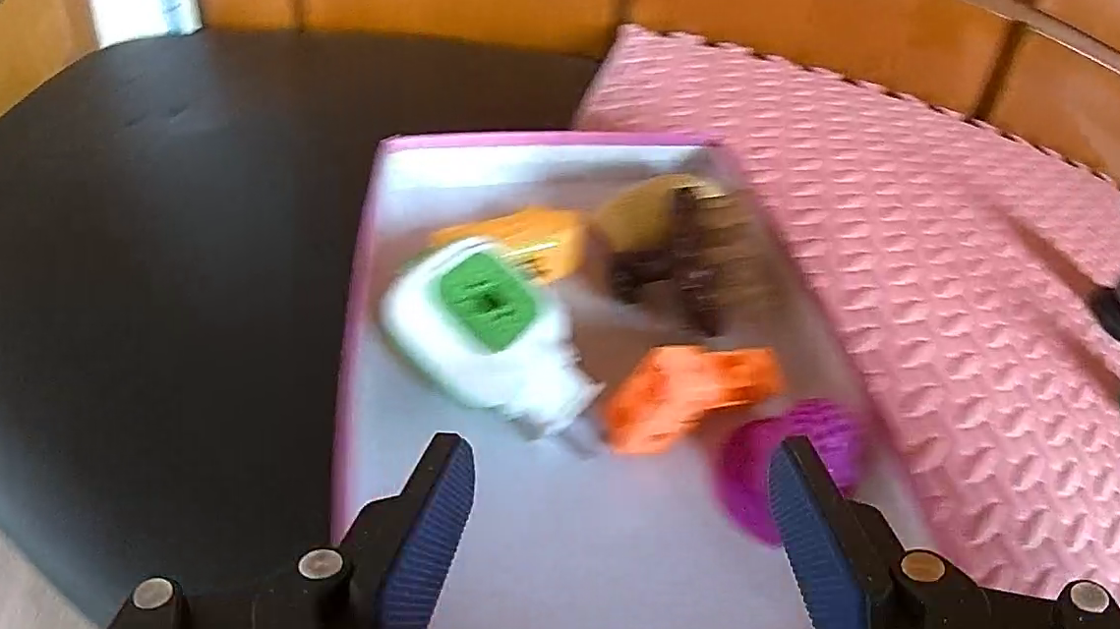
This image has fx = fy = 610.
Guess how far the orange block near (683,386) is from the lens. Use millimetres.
202mm
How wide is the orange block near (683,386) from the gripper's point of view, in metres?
0.03m
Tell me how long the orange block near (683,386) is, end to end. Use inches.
3in
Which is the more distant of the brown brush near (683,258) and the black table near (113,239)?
the black table
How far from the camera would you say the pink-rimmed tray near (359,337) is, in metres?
0.21m
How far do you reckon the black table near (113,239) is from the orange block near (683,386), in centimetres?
40cm
